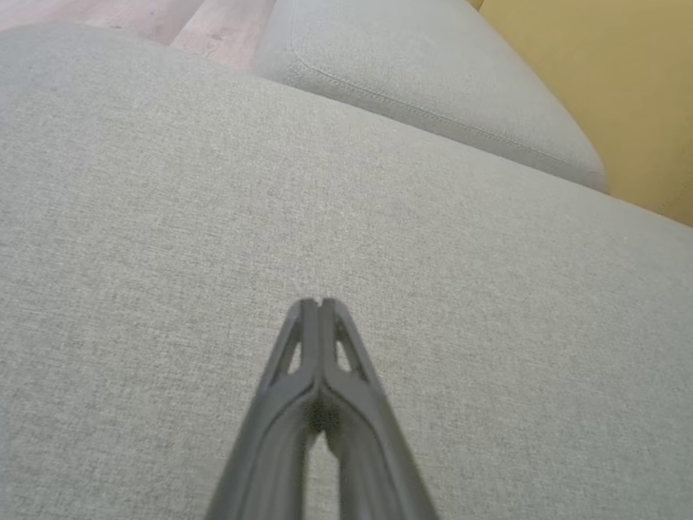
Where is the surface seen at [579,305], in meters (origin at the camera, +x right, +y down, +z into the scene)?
(0.156, 0.031, 0.321)

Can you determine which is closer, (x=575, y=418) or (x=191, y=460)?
(x=191, y=460)

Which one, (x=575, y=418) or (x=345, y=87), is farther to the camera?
(x=345, y=87)

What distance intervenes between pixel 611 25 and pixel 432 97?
1.680 ft

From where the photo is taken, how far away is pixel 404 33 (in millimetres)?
763

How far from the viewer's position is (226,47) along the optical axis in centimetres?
143.9

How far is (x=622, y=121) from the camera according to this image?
81.4cm

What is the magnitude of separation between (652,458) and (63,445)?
284 mm

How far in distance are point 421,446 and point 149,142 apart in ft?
0.782

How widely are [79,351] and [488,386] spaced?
0.194 metres

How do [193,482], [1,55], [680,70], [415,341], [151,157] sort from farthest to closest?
[680,70], [1,55], [151,157], [415,341], [193,482]

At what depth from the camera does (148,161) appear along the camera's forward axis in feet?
0.898

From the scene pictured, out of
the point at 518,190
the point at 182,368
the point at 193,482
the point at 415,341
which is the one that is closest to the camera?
the point at 193,482

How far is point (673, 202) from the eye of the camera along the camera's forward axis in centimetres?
71.6

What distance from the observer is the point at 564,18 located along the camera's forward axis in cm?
107.2

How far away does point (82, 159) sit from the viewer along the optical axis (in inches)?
10.11

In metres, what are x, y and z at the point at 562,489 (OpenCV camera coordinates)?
(0.101, 0.108, 0.219)

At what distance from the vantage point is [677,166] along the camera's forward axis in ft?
2.321

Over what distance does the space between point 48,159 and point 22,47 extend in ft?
0.544

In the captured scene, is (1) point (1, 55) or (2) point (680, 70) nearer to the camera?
(1) point (1, 55)

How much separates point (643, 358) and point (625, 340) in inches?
0.58

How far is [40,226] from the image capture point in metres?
0.212

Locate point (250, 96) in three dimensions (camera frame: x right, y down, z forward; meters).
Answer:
(-0.082, -0.139, 0.392)
